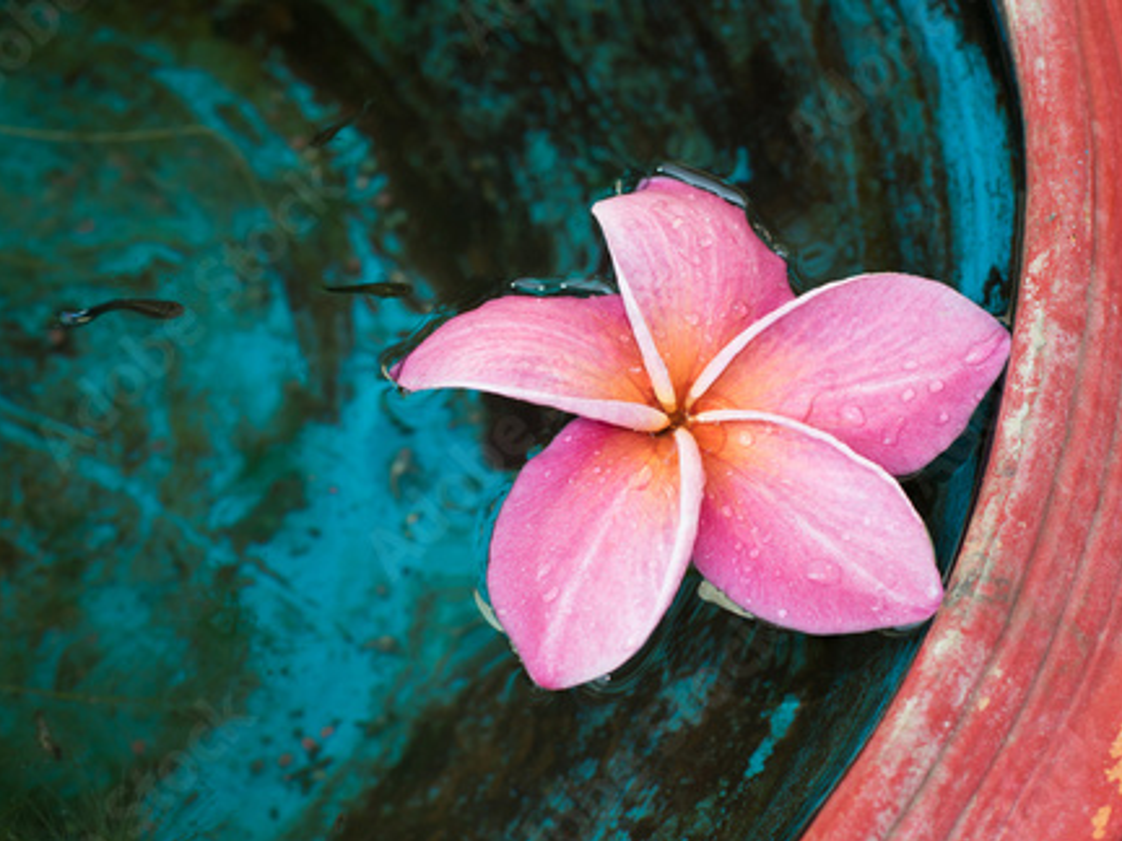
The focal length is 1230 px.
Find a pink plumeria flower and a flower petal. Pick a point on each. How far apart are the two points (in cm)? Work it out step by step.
Pink plumeria flower: at (715, 437), depth ≈ 15.1 cm
Flower petal: at (868, 367), depth ≈ 15.0 cm
Gap in the image plane ≈ 2.1 cm
Depth gap = 15.1 - 15.0 = 0.1 cm
Distance = √(gap in the image plane² + depth gap²) = √(2.1² + 0.1²) = 2.1 cm
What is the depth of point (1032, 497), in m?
0.153
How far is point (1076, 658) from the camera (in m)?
0.150
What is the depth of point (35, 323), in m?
0.196
